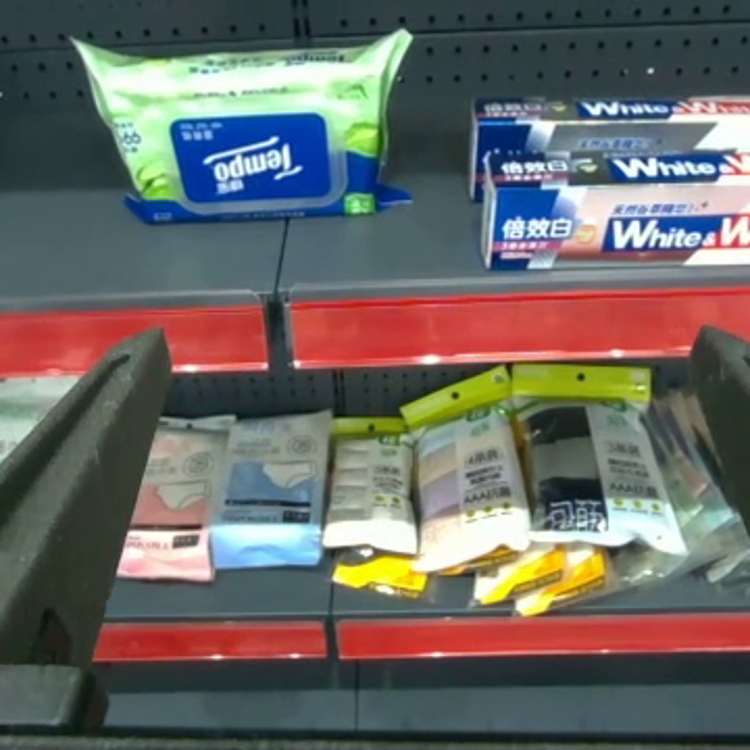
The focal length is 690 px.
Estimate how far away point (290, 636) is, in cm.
70.1
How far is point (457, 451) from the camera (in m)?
0.752
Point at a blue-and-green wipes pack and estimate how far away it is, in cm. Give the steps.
Location: (238, 115)
Opposite edges: (114, 131), (387, 122)
Size in the image = √((387 - 114)² + (131 - 122)²) = 273 px
True size ≈ 16.4 cm
Depth = focal length · true size / size in the image = 690 · 16.4 / 273 = 41.5 cm
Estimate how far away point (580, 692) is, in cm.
85.3
